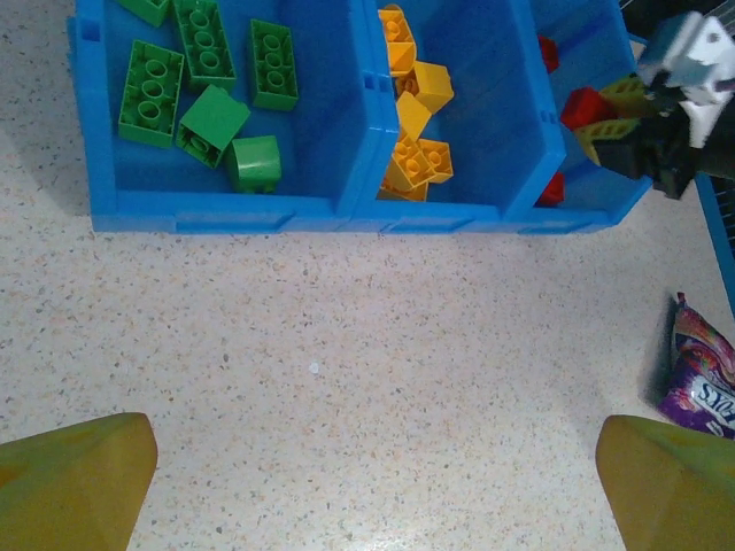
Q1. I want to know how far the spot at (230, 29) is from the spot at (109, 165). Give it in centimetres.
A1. roughly 19.6 centimetres

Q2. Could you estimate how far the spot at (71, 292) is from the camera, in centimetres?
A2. roughly 26.5 centimetres

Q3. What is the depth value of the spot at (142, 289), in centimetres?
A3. roughly 28.4 centimetres

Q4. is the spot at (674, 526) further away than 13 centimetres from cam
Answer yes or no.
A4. no

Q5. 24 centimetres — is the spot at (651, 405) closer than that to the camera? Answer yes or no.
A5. no

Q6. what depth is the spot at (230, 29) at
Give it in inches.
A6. roughly 13.8 inches

